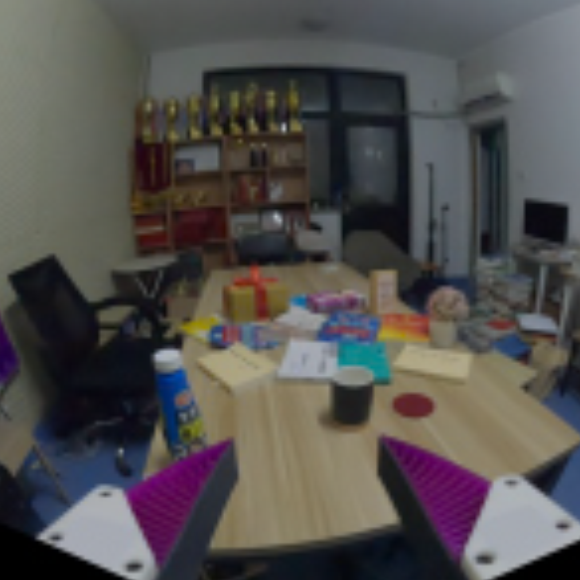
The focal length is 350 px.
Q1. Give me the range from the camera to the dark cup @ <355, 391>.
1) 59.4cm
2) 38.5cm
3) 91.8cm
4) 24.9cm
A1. 1

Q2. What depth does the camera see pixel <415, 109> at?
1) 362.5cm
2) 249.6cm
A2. 1

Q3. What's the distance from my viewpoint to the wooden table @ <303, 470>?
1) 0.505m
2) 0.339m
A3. 1

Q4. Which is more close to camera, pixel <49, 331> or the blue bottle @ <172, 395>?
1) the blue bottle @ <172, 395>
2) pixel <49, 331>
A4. 1

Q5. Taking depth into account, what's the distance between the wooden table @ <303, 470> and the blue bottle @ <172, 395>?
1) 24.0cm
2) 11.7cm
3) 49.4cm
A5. 1

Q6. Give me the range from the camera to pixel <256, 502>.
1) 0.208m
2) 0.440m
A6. 2

